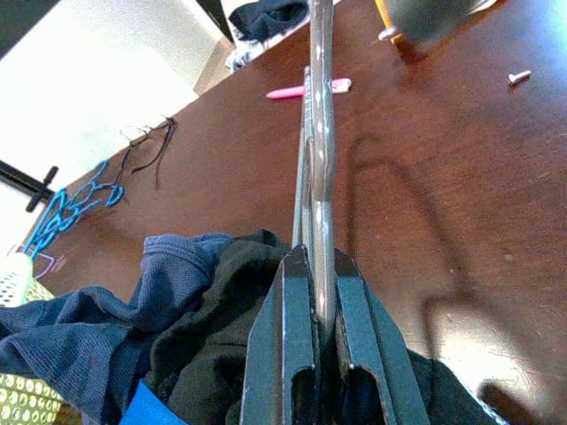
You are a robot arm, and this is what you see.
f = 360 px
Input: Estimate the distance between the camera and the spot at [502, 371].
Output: ~160 mm
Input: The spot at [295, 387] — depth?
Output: ~65 mm
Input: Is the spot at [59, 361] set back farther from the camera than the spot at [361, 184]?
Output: No
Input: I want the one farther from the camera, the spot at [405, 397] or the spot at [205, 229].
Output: The spot at [205, 229]
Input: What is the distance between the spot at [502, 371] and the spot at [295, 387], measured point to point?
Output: ~142 mm
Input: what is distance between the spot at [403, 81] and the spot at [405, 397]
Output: ~299 mm
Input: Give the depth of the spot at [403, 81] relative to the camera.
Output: ~311 mm
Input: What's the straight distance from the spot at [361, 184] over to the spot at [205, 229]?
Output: ~180 mm
